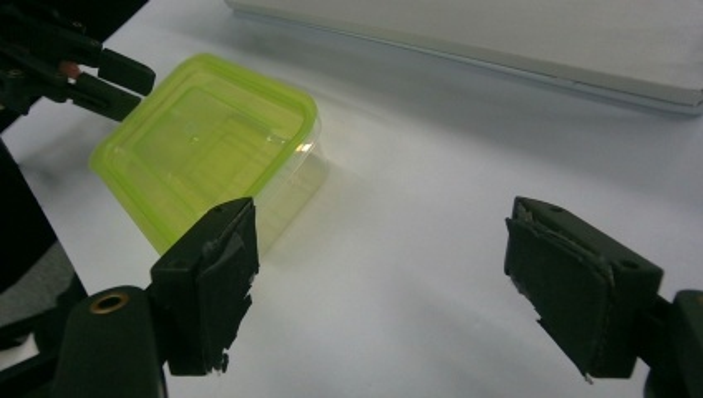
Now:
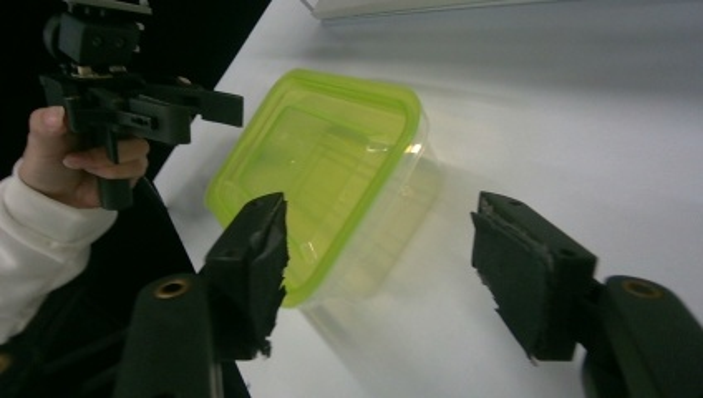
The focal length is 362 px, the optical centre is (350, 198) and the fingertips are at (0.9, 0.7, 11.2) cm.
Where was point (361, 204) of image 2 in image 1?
[257, 184]
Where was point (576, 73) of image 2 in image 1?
[432, 110]
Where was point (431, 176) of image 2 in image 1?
[317, 170]
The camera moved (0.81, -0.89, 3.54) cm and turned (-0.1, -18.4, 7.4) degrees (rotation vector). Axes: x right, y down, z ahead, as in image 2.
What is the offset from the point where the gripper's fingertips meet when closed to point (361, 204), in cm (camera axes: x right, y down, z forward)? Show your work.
Same point in image 1: (257, 184)
Lens distortion: small
Without the rotation = (257, 184) rotated by (0.1, 18.4, -7.4) degrees = (374, 188)
Parallax in y = 188 - 204 = -16 px
Pixels from centre = 188 - 198 = -10 px
Depth = (focal length · move down - pixels from centre · move ahead) / parallax = (362 · (-0.89) - (-10) · 3.54) / (-16) = (-322.18 - (-35.4)) / (-16) = -286.78 / (-16) = 17.9 cm
Right of the camera = (x - centre x) · depth / focal length = (361 - 350) · 17.9 / 362 = 0.5 cm
Down from the camera = (y - centre y) · depth / focal length = (204 - 198) · 17.9 / 362 = 0.3 cm
Offset = (right, down, depth) - fingertips = (0.5, 0.3, 17.9) - (0.9, 0.7, 11.2) = (-0.4, -0.4, 6.7) cm
Would the fingertips close on that exact spot? no
